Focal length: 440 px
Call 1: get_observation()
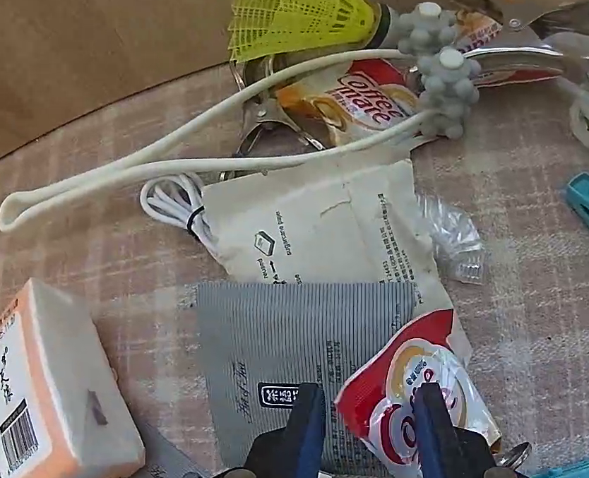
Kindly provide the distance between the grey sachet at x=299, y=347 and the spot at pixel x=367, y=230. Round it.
Approximately 2 inches
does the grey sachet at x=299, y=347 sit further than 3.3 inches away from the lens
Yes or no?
Yes
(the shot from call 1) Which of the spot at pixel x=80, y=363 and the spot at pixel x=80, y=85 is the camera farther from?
The spot at pixel x=80, y=85
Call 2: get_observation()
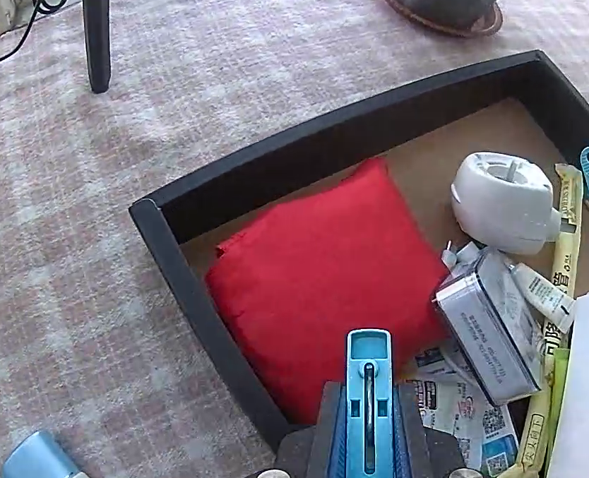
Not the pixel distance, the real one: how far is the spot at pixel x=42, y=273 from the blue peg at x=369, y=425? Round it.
Approximately 9 inches
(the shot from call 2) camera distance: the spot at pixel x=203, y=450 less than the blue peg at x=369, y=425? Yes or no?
No
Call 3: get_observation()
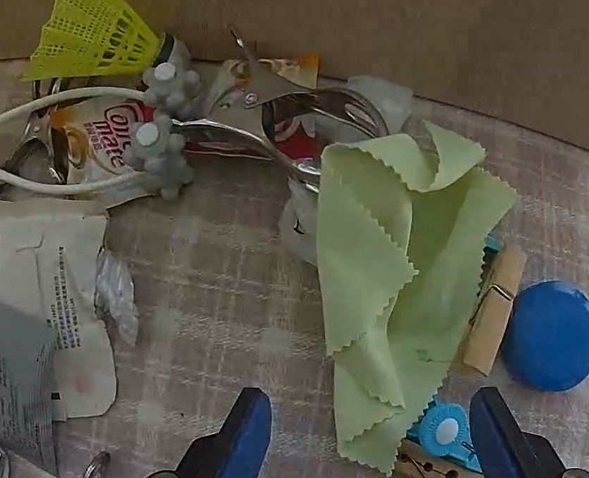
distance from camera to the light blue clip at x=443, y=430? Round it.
Approximately 6 inches
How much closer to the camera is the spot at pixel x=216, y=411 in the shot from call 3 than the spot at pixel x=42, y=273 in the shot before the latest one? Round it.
3 inches
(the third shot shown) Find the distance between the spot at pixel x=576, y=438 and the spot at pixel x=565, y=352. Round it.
Approximately 2 inches
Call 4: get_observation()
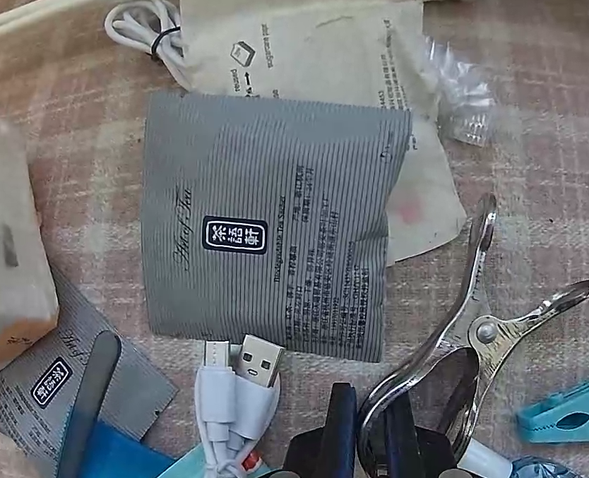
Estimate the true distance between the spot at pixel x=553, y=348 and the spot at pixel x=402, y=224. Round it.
Approximately 2 inches
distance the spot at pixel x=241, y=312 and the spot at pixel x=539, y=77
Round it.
Approximately 5 inches
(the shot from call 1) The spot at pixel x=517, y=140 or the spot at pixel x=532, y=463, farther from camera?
The spot at pixel x=517, y=140
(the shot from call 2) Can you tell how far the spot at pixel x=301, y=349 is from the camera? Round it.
Approximately 8 inches
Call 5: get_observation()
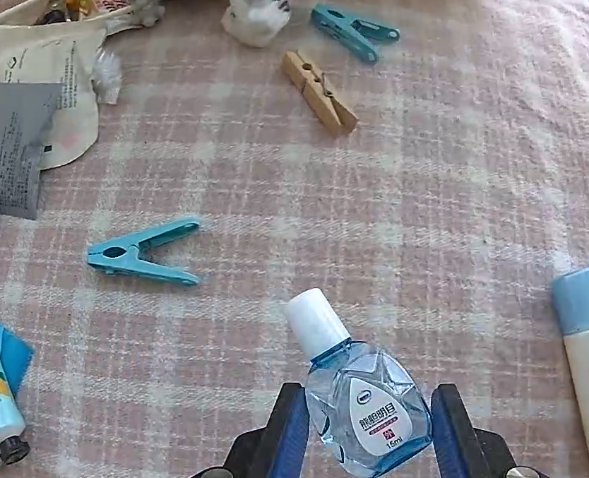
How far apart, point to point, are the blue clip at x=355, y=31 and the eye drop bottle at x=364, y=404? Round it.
Approximately 8 inches
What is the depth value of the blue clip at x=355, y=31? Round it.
Approximately 9 inches
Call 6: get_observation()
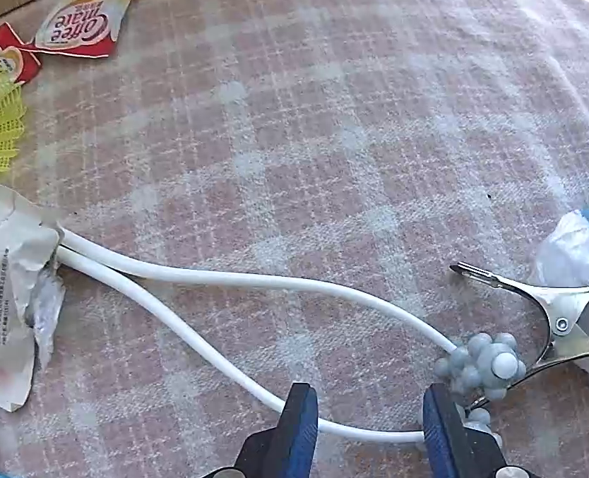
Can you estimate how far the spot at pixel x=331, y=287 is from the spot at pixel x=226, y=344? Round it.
Approximately 2 inches
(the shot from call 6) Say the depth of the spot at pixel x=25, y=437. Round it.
Approximately 6 inches
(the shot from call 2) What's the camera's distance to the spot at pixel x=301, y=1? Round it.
Approximately 14 inches
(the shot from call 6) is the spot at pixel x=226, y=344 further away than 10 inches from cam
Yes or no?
No
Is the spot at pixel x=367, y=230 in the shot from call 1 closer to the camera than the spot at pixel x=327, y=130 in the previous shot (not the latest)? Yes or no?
Yes
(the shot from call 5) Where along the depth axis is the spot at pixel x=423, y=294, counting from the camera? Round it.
Approximately 7 inches
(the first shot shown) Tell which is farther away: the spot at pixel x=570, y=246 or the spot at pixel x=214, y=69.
The spot at pixel x=214, y=69
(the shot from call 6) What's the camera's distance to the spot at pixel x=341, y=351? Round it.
Approximately 7 inches
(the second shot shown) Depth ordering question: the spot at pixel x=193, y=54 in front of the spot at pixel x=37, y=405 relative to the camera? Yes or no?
No
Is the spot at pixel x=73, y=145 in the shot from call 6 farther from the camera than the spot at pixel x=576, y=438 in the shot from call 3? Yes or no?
Yes
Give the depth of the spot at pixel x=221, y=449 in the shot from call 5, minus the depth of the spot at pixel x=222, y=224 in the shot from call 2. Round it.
-4 inches
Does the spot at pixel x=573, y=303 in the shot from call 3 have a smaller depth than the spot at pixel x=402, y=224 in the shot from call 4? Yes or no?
No
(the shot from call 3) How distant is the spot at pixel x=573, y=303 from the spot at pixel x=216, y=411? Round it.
Approximately 6 inches
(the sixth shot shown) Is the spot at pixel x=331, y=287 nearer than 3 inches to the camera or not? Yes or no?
No
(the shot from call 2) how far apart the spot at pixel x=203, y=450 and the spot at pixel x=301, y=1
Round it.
Approximately 14 inches
